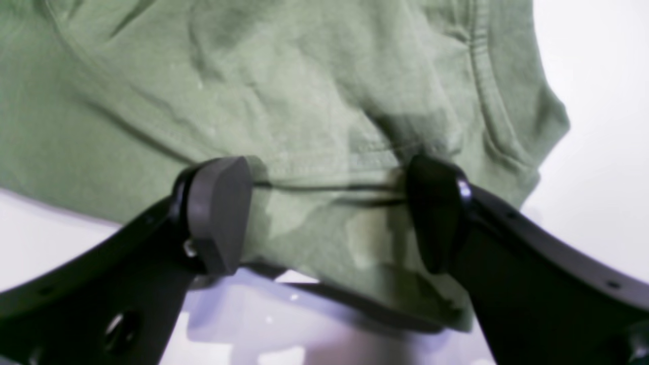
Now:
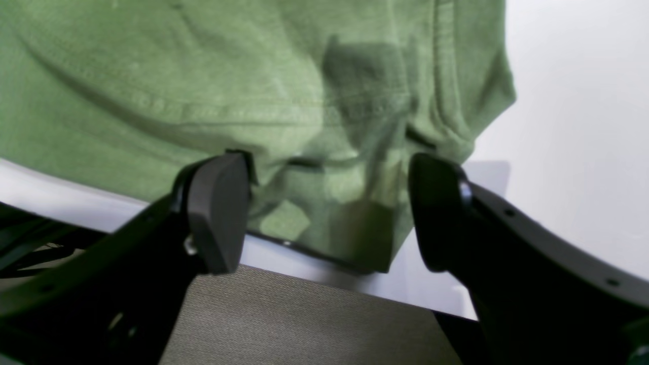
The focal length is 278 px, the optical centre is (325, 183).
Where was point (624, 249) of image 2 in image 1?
out of view
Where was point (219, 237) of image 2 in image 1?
on the gripper
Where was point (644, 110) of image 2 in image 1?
out of view
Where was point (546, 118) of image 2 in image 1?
out of view
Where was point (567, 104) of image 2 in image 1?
out of view
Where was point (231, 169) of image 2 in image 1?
on the gripper
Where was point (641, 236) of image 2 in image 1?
out of view
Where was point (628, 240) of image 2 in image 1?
out of view
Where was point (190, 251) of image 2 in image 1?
on the gripper
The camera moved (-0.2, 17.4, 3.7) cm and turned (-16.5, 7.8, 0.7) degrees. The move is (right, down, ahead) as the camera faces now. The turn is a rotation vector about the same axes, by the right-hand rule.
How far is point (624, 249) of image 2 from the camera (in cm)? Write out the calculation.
Same point in image 1: out of view, so can't triangulate
Estimated depth ≈ 14.8 cm
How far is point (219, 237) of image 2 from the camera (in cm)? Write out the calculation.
Same point in image 1: it moves with the camera, so can't triangulate
Estimated depth ≈ 7.8 cm
